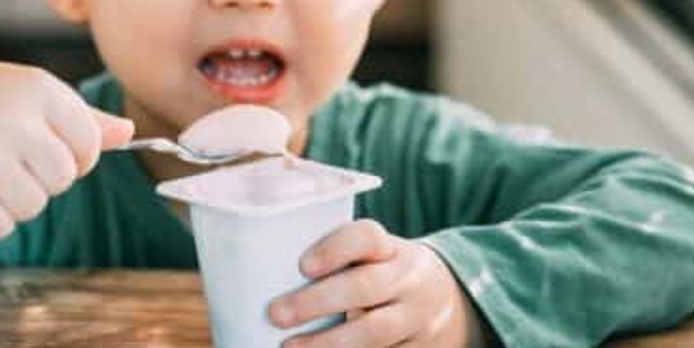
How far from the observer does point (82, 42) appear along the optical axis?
4.02 m

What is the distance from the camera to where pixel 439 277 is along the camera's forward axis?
89cm

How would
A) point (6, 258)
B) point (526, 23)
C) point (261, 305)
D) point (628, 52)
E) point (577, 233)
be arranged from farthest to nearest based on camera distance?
point (526, 23) > point (628, 52) > point (6, 258) > point (577, 233) > point (261, 305)

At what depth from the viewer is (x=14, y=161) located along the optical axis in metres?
0.81

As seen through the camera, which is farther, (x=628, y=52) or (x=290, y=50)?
(x=628, y=52)

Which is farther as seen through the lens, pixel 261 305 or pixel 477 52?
pixel 477 52

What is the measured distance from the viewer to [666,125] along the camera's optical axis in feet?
5.47

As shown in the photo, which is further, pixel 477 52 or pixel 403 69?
pixel 403 69

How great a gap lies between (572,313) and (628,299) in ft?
0.11

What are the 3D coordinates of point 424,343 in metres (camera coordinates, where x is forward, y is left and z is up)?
(0.85, -0.03, -0.07)

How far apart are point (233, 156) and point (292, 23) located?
134 mm

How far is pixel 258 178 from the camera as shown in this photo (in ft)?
2.71

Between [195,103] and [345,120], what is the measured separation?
19 cm

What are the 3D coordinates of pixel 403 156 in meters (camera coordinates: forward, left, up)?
(1.21, -0.04, 0.01)

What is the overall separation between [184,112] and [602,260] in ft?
0.85

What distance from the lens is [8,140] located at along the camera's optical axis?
2.65 feet

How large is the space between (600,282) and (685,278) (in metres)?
0.05

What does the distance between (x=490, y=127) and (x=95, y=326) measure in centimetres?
39

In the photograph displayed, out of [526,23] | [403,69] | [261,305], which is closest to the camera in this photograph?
[261,305]

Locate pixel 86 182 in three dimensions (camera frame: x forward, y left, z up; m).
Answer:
(1.18, 0.16, -0.01)

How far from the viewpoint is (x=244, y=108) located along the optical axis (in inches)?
36.2

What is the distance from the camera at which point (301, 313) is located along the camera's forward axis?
2.69 feet

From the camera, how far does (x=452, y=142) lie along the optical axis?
3.98 ft
